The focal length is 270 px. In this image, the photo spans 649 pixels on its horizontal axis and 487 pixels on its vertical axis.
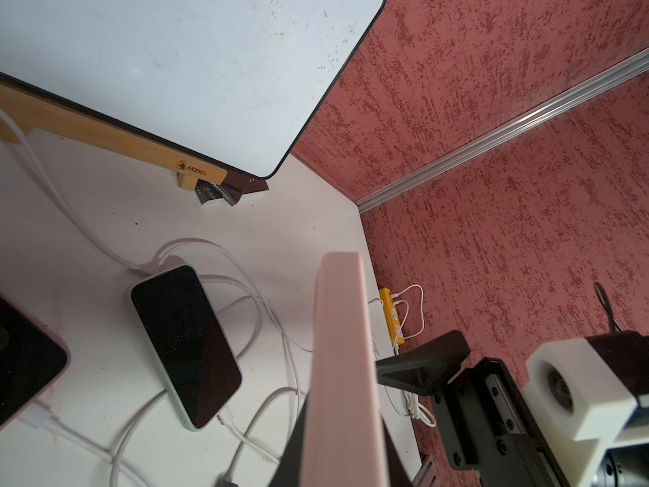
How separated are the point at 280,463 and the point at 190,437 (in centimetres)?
28.2

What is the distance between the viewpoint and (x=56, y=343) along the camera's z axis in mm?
217

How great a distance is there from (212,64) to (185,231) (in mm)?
181

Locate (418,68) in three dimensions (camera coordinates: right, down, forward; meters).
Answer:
(0.195, -0.339, 0.552)

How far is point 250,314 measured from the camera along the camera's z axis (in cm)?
39.1

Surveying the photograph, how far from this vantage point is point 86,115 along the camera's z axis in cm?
25.0

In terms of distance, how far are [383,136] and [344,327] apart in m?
0.72

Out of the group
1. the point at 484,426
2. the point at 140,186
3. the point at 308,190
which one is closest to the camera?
the point at 484,426

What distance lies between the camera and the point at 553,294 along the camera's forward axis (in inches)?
25.39

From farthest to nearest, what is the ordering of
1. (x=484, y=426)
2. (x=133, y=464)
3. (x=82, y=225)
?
(x=82, y=225) > (x=133, y=464) > (x=484, y=426)

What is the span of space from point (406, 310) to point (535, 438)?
2.269 ft

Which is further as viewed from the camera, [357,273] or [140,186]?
[140,186]

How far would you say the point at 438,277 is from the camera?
2.637 ft

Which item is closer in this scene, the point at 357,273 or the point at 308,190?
the point at 357,273

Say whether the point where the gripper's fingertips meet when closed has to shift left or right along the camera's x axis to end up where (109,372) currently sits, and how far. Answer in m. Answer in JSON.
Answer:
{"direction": "left", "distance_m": 0.188}

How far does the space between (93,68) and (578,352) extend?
378 millimetres

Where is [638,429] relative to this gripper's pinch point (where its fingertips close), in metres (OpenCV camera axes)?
(0.133, 0.027, 0.017)

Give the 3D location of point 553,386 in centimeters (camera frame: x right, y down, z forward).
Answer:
(11.7, 6.8, 13.2)

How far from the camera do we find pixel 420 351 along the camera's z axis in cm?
20.4

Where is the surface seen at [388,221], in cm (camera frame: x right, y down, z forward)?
(22.4, -7.1, 93.4)

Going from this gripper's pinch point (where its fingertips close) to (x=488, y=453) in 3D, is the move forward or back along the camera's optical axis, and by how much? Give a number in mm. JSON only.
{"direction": "forward", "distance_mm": 88}

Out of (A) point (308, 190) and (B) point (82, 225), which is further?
(A) point (308, 190)

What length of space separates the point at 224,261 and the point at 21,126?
0.22 metres

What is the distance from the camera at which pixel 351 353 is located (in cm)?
6.4

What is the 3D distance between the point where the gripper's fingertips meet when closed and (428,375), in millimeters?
152

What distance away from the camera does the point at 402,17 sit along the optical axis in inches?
18.10

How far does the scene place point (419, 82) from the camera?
58.2 centimetres
